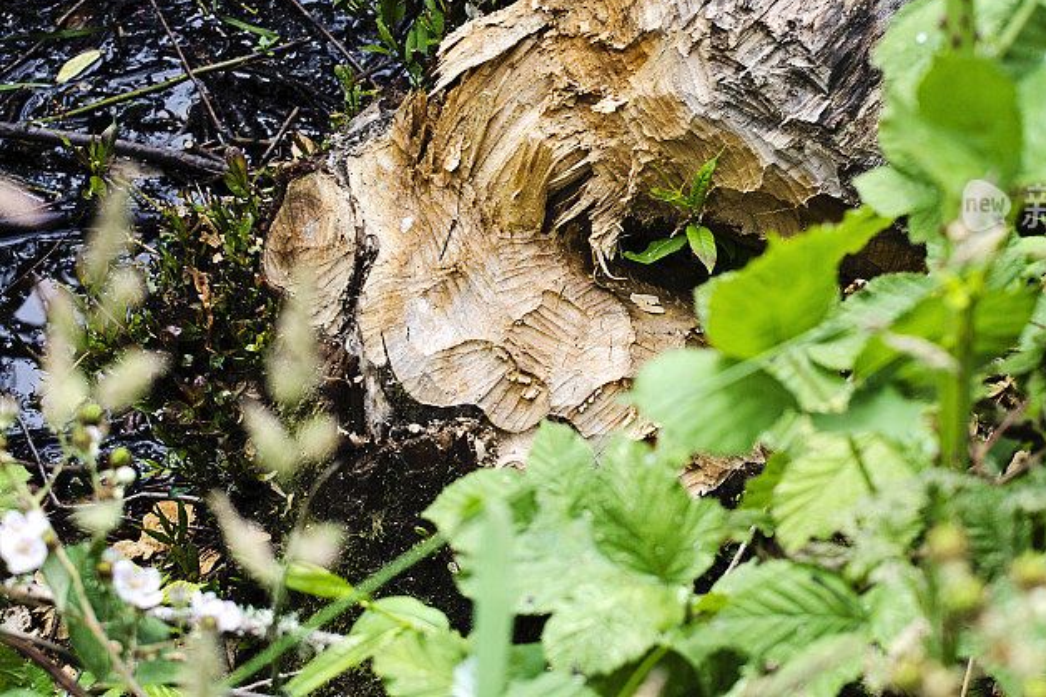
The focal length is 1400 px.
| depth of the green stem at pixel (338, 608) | 25.3in |
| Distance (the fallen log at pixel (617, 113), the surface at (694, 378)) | 20.2in |
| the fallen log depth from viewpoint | 41.6in |
